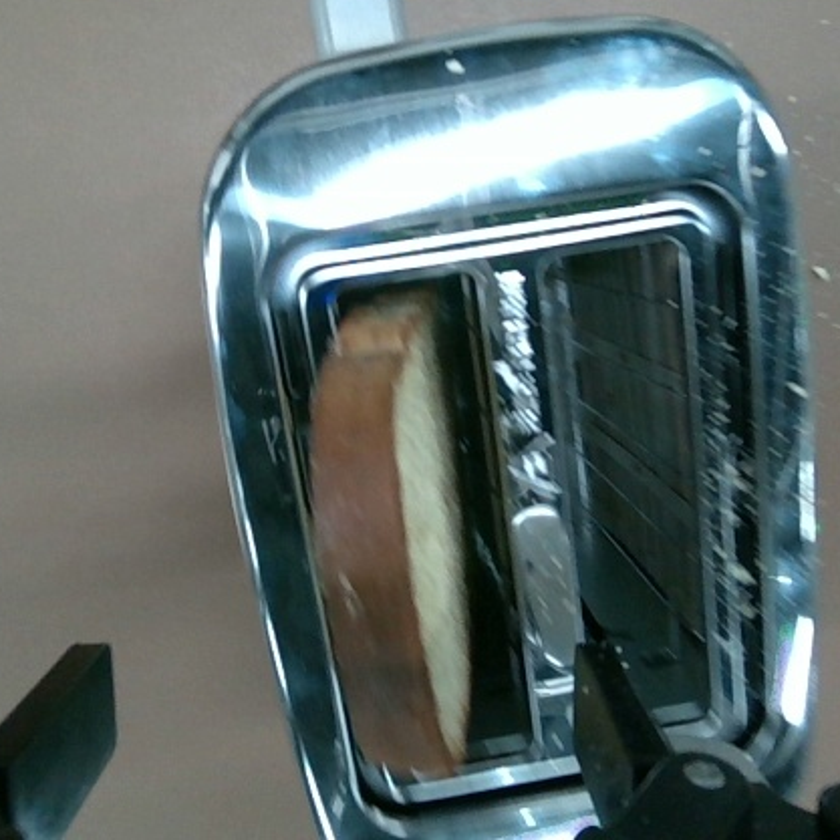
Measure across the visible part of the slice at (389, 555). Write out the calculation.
Actual size ≈ 10.7 cm
Opposite edges: (372, 305), (404, 773)
Apparent size = √((404 - 372)² + (773 - 305)²) = 469 px
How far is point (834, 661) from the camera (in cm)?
42.3
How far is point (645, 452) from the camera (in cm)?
22.6
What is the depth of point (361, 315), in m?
0.193
